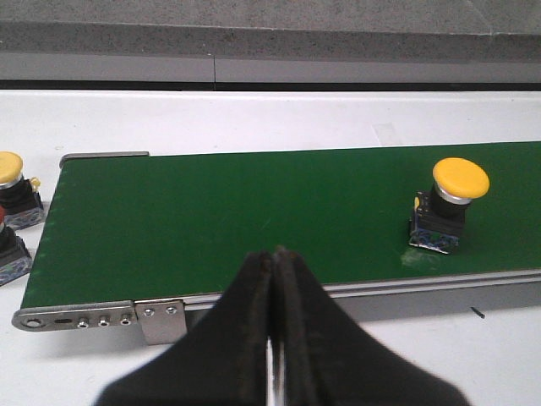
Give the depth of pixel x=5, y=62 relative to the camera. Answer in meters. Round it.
0.53
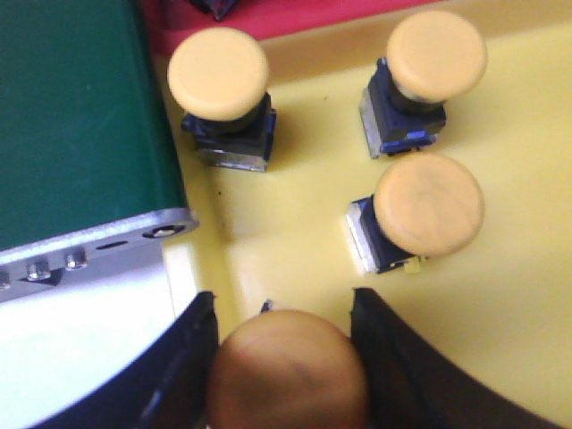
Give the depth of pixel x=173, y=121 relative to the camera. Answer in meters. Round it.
0.20
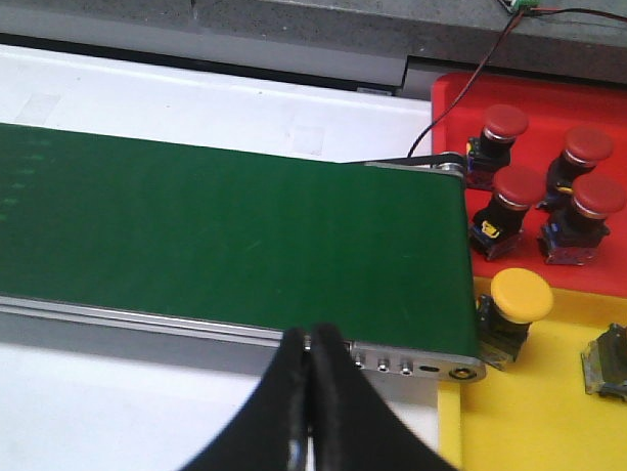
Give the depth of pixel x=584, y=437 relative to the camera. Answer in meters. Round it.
0.34
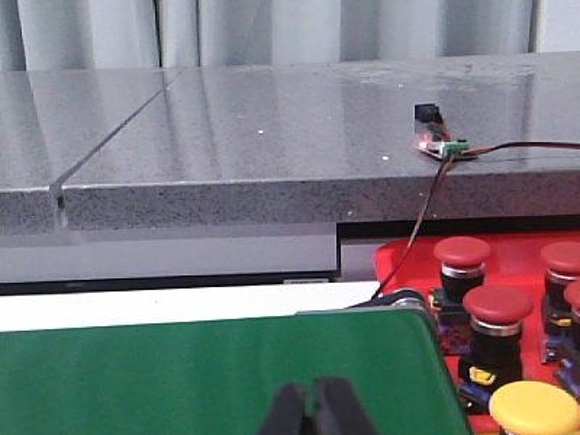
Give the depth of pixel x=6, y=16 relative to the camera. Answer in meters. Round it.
1.22
